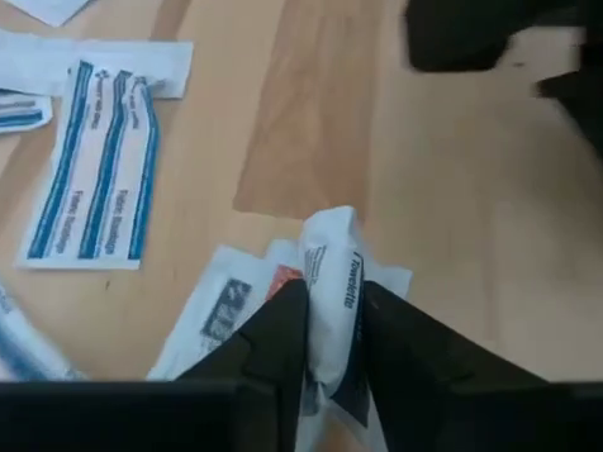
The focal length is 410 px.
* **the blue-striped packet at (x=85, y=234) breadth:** 3.8 centimeters
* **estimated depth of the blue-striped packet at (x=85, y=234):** 13.4 centimeters
